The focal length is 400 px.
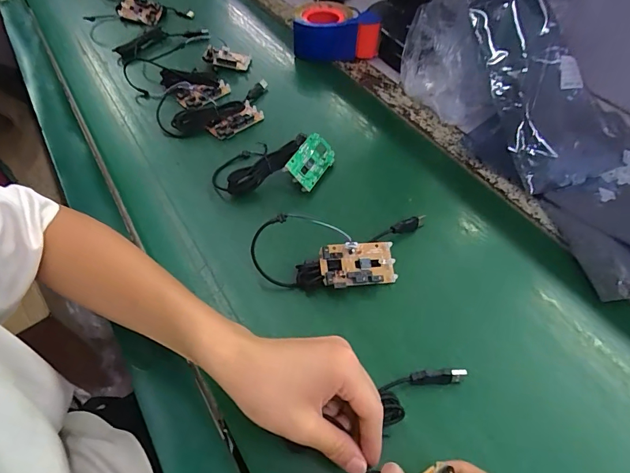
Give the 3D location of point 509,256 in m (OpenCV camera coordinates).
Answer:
(0.211, 0.022, 0.453)

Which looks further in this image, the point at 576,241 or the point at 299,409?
the point at 576,241

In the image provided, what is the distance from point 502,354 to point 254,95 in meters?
0.52

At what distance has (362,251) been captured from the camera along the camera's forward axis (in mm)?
431

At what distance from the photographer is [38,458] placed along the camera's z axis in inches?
12.62

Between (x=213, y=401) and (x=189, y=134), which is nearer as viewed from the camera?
(x=213, y=401)

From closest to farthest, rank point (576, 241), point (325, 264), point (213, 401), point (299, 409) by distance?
point (299, 409), point (213, 401), point (325, 264), point (576, 241)

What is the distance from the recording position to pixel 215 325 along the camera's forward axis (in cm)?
30.5

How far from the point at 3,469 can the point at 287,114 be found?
56.2 centimetres

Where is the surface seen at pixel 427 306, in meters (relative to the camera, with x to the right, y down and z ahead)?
(0.116, 0.073, 0.425)

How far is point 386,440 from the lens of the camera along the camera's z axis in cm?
34.1

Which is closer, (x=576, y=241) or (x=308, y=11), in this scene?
(x=576, y=241)

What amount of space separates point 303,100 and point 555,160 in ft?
1.24

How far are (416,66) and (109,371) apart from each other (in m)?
1.01

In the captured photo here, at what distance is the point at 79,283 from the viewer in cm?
33.2

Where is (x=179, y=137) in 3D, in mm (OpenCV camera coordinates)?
(-197, -143, 575)

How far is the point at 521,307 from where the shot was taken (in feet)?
1.37

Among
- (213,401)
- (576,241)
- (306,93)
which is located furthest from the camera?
(306,93)

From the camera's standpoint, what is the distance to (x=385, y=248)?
1.447 feet

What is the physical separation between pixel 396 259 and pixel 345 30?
0.43 m

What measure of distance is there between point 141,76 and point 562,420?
744mm

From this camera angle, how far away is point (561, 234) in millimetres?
483

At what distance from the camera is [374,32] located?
0.69m
